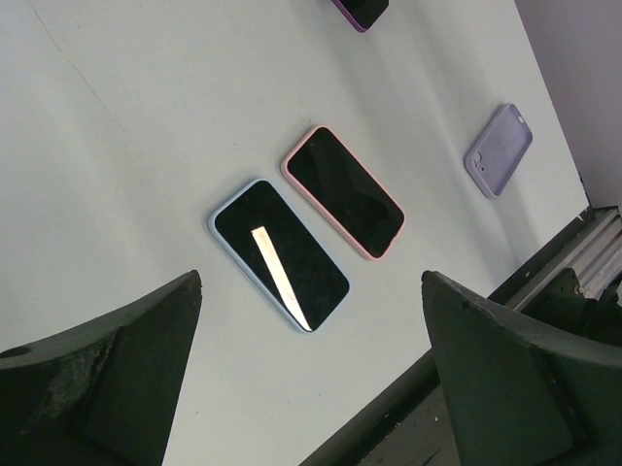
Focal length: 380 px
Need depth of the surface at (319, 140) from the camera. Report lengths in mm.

I'd say 394 millimeters.

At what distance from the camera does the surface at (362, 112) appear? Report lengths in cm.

The depth is 44.0 centimeters.

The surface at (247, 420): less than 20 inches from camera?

Yes.

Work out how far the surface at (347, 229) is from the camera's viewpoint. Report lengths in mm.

Looks like 400 millimeters.

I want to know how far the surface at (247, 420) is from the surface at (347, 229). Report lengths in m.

My estimate is 0.206 meters.

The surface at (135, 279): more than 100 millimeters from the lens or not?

Yes.

